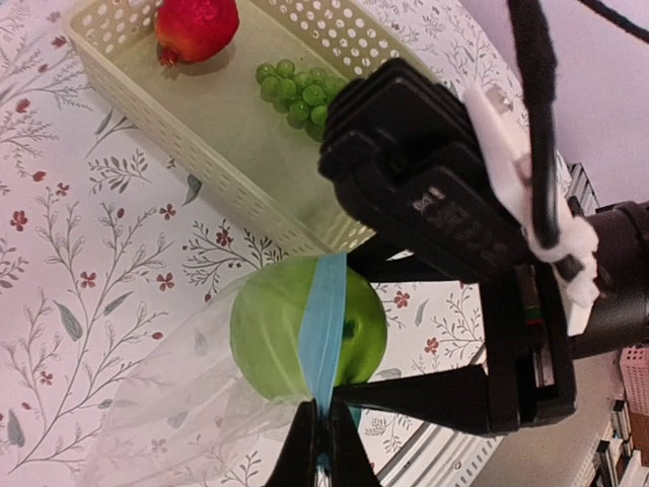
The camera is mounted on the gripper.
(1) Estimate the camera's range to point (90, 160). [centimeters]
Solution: Approx. 23.3 centimeters.
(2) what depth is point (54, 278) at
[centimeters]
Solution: Approx. 20.8 centimeters.
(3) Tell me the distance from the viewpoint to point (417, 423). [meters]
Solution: Approx. 0.312 meters.
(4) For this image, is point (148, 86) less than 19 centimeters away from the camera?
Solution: No.
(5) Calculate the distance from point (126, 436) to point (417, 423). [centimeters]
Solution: Approx. 27.2 centimeters.
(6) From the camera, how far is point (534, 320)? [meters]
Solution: Approx. 0.096 meters.
